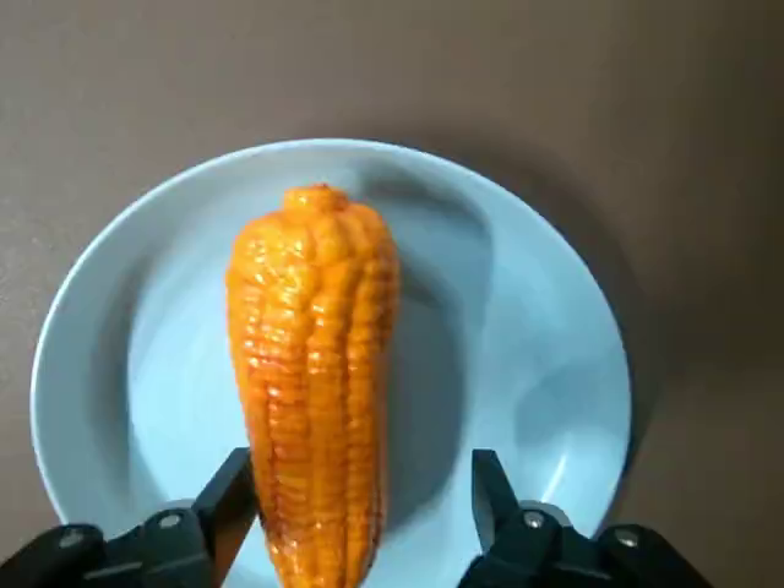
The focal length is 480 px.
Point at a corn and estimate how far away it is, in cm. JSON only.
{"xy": [316, 369], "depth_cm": 11.4}
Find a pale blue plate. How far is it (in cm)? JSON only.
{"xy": [540, 369], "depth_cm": 16.4}
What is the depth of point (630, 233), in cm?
15.6
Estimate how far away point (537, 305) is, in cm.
15.6
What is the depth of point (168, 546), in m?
0.092
